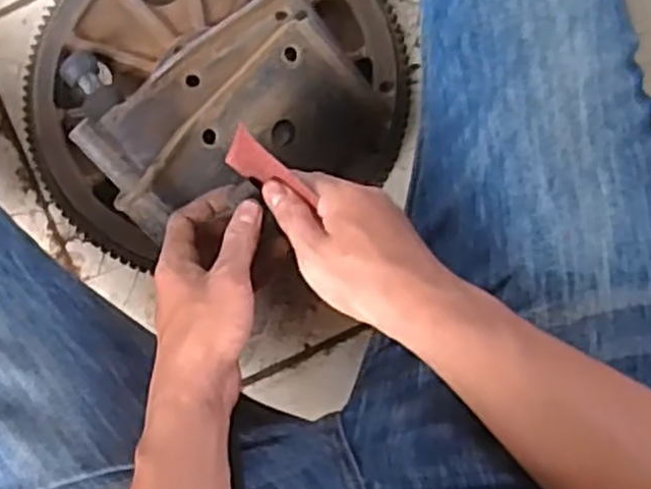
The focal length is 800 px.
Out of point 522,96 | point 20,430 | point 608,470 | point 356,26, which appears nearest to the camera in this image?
point 608,470

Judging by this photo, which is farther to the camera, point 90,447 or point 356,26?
point 356,26

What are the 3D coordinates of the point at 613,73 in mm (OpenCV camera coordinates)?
(161, -96, 487)

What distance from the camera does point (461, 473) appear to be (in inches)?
16.48

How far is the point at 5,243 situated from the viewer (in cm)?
51.0

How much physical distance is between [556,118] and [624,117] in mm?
35

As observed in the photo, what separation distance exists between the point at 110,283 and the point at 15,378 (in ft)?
0.783

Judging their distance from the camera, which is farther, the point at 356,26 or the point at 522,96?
the point at 356,26

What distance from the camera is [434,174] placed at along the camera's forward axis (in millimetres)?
529

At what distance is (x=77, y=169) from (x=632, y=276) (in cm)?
43.0

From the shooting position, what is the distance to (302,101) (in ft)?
2.072

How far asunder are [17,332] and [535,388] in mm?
296

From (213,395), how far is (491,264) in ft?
0.579

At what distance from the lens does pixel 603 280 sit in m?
0.442

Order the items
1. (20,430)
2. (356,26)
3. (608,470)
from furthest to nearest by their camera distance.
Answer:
1. (356,26)
2. (20,430)
3. (608,470)

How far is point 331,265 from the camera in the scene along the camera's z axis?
0.450 metres

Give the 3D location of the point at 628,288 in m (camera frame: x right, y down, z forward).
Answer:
(0.154, 0.024, 0.440)

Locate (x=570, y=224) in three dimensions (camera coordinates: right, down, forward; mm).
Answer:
(131, -10, 458)

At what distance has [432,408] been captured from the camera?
0.449m

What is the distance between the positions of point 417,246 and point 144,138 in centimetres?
27.6

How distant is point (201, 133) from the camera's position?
60.4 centimetres

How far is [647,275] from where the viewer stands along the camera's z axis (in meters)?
0.442

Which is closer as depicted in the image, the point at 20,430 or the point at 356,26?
the point at 20,430
